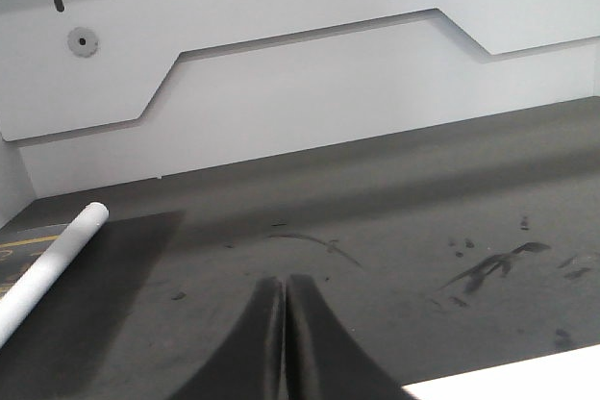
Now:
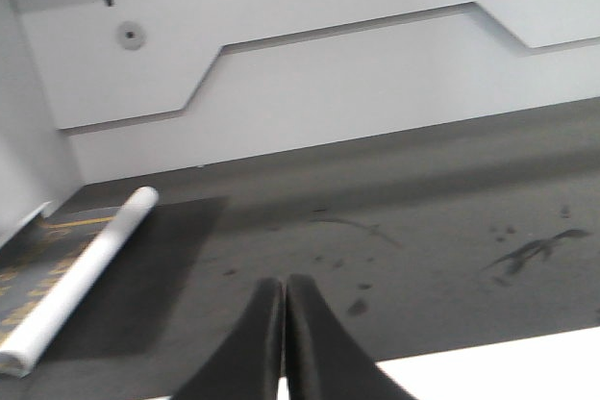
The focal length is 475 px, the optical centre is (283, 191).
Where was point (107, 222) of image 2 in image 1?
[52, 241]
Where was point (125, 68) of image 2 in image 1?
[75, 77]
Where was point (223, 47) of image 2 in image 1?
[181, 54]
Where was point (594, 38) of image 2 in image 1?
[553, 45]
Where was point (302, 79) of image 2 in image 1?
[263, 87]
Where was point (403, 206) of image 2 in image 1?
[363, 219]
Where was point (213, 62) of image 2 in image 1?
[170, 69]
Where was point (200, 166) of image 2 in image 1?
[159, 177]
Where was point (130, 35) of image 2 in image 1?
[82, 41]
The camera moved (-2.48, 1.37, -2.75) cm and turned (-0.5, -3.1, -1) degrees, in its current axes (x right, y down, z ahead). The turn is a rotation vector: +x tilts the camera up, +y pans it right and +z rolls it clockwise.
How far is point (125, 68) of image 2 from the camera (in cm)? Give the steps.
In image 1: (75, 77)
Lens distortion: small
With the camera's turn undone = (75, 77) rotated by (0.5, 3.1, 1) degrees = (107, 72)
Shift in x = 107 − 125 = -18 px
Pixels from centre = 107 − 283 = -176 px
Depth = (focal length × move right − pixels from centre × move ahead) / shift = (475 × (-2.48) − (-176) × (-2.75)) / (-18) = (-1178 − 484) / (-18) = -1662 / (-18) = 92.3 cm
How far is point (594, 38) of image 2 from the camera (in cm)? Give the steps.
In image 1: (553, 45)
Lens distortion: small
With the camera's turn undone = (553, 45) rotated by (0.5, 3.1, 1) degrees = (592, 41)
Shift in y = 41 − 38 = 3 px, too small to triangulate
Estimated depth ≈ 98.5 cm
